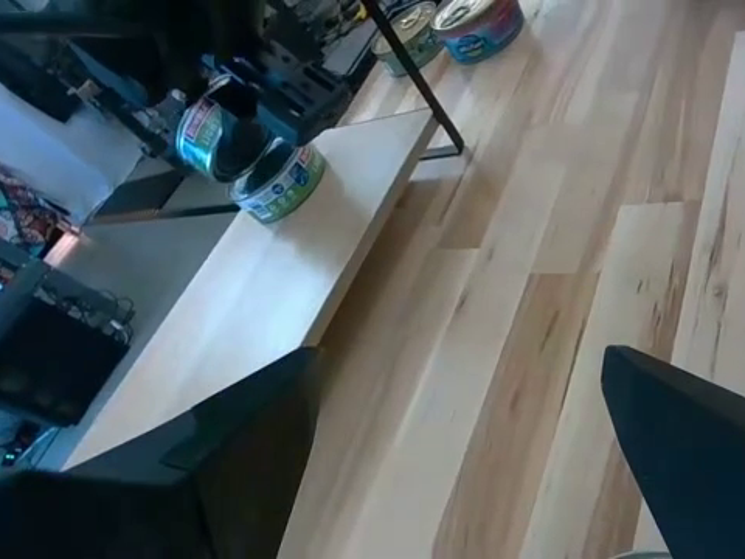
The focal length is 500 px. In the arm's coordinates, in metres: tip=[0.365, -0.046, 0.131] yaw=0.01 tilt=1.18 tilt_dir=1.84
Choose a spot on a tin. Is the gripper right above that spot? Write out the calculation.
Tin: at (269, 193)
Going straight down, the gripper lands at: (634, 542)
Offset right in the picture ≈ -0.196 m
Offset up in the picture ≈ 0.274 m
Picture right, in the arm's axes = (cos(yaw), sin(yaw)) = (cos(0.01), sin(0.01)) = (1.000, 0.010)
Picture up, in the arm's axes = (-sin(yaw), cos(yaw)) = (-0.010, 1.000)
Move = offset right × picture right + offset up × picture up = -0.196 × (1.000, 0.010) + 0.274 × (-0.010, 1.000) = (-0.199, 0.272) m
New position = tip + move = (0.365, -0.046) + (-0.199, 0.272) = (0.166, 0.226) m
Distance to move = √((-0.199)² + 0.272²) = 0.337 m
Lined up (within 0.02 m)? 0.337 ≥ 0.02, so no
